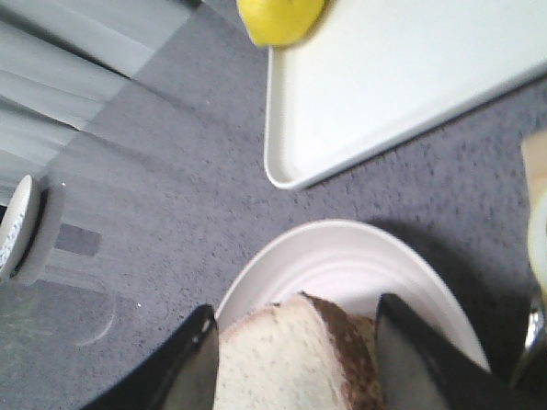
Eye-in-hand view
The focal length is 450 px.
wrist view, fingers at the lemon at pixel x=274, y=22, up or down? Tell me briefly.
Up, toward the lemon at pixel x=274, y=22.
Can you confirm the jaws are lined up with the round white plate at pixel x=346, y=262 to within 2.1 cm? Yes or no?
No
How far are the fingers' ends from the white tray at pixel x=384, y=69? A rough figure will do. Answer in a sentence.
That's about 21 cm.
What left-right and up-down translation of the end effector aligns it with the bread at pixel x=297, y=374, leaving depth alone? A rough figure will do. Tell me briefly.
Roughly 0 cm to the left and 5 cm down.
